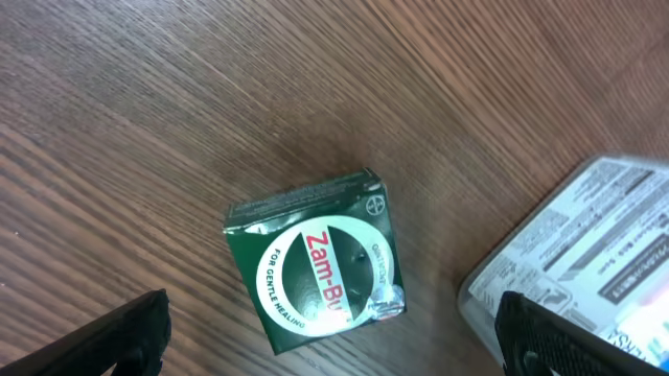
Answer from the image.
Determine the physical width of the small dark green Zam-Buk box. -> 6.0 centimetres
